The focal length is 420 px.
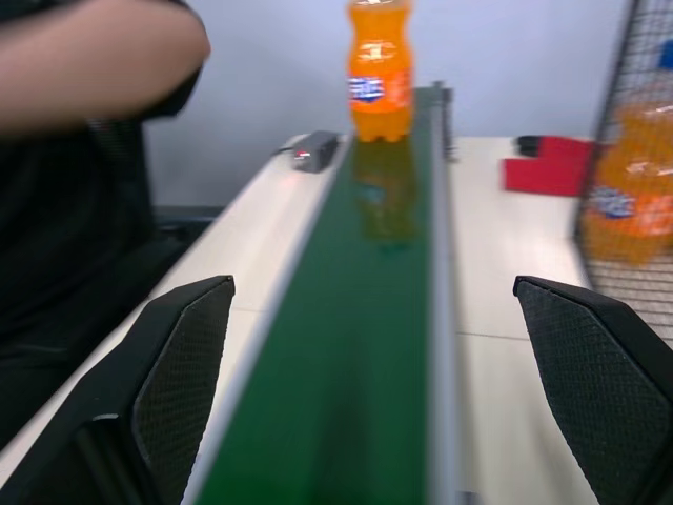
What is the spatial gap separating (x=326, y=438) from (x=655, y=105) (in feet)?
0.995

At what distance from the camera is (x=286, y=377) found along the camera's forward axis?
6.93 inches

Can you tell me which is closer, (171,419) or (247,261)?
(171,419)

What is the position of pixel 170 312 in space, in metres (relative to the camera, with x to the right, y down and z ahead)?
(-0.029, 0.010, 0.073)

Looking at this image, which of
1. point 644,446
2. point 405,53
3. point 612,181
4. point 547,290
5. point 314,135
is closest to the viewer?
point 644,446

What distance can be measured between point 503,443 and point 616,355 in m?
0.183

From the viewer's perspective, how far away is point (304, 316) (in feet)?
0.678

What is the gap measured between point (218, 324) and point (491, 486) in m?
0.180

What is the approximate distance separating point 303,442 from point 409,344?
0.208ft

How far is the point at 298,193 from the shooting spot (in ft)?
1.688

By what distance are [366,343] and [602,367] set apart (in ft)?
0.407

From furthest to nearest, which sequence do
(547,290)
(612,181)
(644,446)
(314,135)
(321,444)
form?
(314,135) > (612,181) > (321,444) > (547,290) > (644,446)

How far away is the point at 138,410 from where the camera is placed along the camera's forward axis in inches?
2.23

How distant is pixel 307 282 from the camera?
229mm

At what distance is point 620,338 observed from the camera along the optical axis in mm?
67

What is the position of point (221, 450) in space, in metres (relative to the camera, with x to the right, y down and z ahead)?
(-0.041, 0.071, 0.149)

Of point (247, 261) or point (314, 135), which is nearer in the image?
point (247, 261)

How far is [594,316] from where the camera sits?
0.072 m

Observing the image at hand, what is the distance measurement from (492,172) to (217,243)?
334 mm

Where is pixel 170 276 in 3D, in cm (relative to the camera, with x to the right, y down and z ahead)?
(-15.7, 2.1, 39.6)

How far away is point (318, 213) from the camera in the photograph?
303mm

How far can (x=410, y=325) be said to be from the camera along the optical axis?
0.639 feet

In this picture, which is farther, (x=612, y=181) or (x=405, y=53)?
(x=405, y=53)
